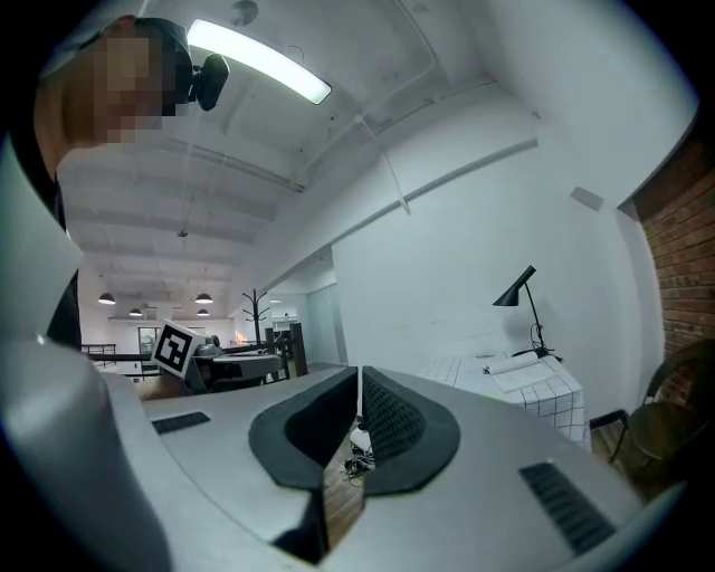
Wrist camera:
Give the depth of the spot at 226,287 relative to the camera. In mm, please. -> 5231 mm.
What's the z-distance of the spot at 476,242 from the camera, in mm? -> 1062 mm.
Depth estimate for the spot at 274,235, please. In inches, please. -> 128.0 in.
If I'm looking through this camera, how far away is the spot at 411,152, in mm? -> 1353 mm.
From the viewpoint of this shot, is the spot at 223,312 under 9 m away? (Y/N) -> Y.
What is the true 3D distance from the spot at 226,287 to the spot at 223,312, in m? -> 0.936 m.
